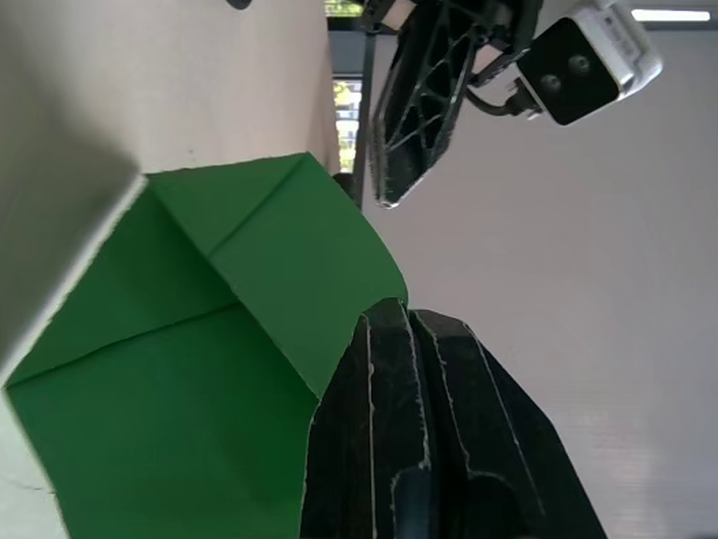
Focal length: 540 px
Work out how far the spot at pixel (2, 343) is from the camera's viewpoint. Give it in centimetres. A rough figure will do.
Approximately 14 centimetres.
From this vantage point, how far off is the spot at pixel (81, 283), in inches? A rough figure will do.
Its depth is about 6 inches.
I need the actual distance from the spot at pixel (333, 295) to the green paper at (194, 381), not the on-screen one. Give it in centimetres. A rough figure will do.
About 4 centimetres, straight-line.
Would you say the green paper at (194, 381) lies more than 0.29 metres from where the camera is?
No
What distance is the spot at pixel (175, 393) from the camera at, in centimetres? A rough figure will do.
About 14 centimetres from the camera.
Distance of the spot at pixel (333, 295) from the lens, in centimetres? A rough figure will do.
The camera is 13 centimetres from the spot at pixel (333, 295).
